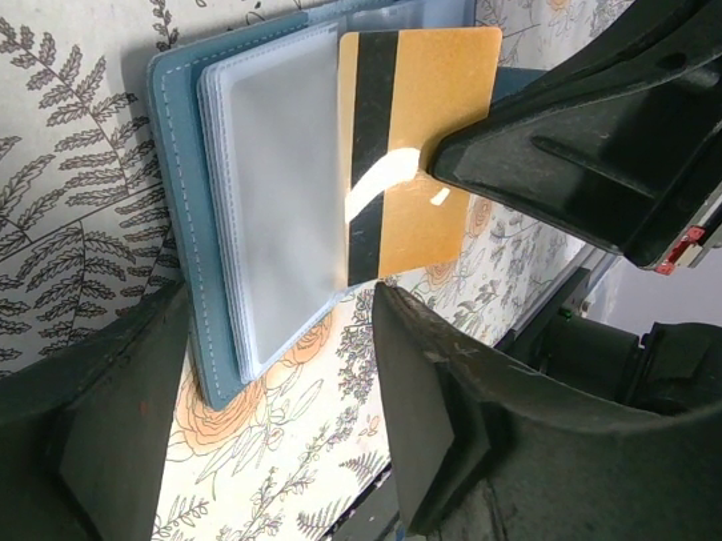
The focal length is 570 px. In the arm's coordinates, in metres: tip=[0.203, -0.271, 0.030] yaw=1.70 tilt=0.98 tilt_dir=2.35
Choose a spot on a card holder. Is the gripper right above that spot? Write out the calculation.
Card holder: pixel (184, 168)
Going straight down, the gripper lands at: (249, 286)
Error right in the picture: about -0.018 m
Error up in the picture: about 0.036 m
Picture right, in the arm's axes = (cos(yaw), sin(yaw)) = (cos(1.70), sin(1.70)) = (-0.129, 0.992)
Picture up, in the arm's axes = (-sin(yaw), cos(yaw)) = (-0.992, -0.129)
Move = error right * picture right + error up * picture up = -0.018 * (-0.129, 0.992) + 0.036 * (-0.992, -0.129) = (-0.033, -0.022) m
Goal = tip + move = (0.203, -0.271) + (-0.033, -0.022) = (0.170, -0.293) m
Distance to move = sqrt((-0.033)^2 + (-0.022)^2) = 0.040 m
Lined up (within 0.02 m)? 0.040 >= 0.02, so no
